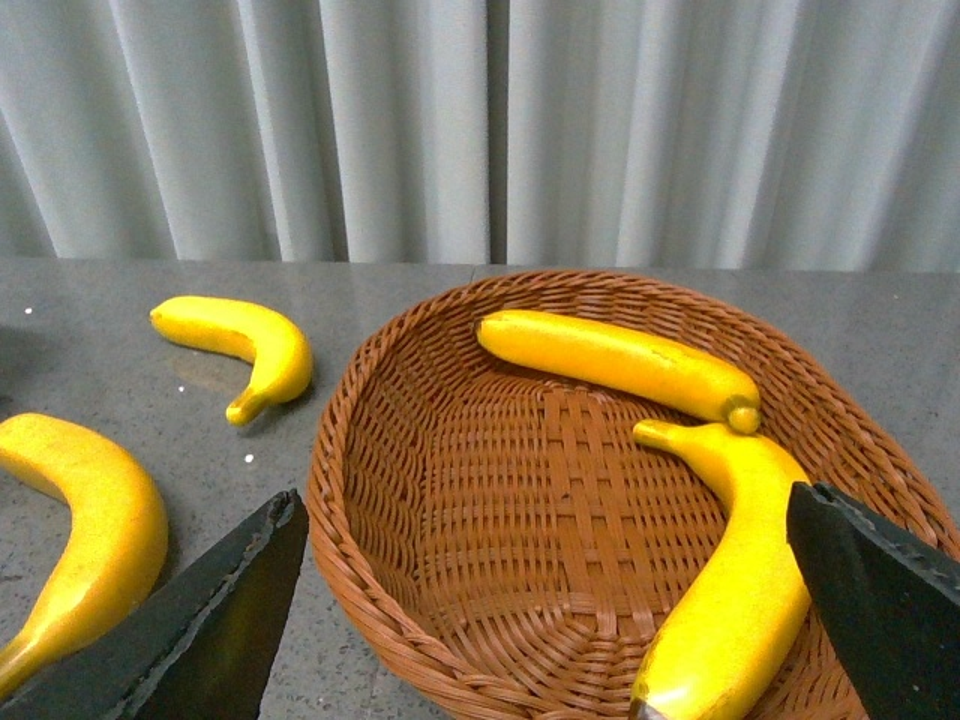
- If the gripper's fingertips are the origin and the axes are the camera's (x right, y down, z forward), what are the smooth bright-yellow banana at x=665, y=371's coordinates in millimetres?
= (103, -20, 259)
